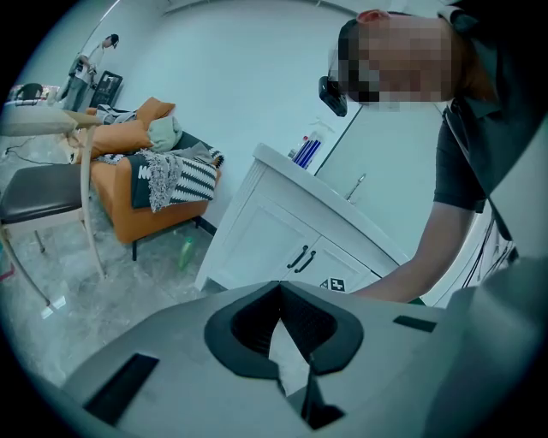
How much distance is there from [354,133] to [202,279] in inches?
57.31

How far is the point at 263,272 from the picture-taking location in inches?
20.64

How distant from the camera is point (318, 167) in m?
0.800

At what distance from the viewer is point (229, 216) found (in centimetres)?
46.9

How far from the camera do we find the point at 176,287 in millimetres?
559

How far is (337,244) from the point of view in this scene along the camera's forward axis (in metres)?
0.445

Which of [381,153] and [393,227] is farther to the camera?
[393,227]

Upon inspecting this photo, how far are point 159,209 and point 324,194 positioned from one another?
660 mm

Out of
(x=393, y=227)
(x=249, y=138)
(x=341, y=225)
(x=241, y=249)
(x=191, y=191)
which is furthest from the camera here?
(x=393, y=227)

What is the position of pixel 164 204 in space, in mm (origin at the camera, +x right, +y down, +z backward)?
(-498, -62, -471)

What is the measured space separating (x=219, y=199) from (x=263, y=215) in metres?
0.666

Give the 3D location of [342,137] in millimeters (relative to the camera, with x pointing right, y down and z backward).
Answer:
(531, -651, -862)

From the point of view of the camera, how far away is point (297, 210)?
430 mm

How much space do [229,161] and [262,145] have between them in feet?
2.066

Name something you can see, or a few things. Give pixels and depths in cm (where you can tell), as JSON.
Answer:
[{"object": "orange sofa", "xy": [118, 204]}, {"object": "chair", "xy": [38, 192]}, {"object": "cabinet", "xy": [282, 248], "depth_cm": 48.1}]

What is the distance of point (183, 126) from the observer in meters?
0.820

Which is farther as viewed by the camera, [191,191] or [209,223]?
[209,223]

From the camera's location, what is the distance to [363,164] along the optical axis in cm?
89.3
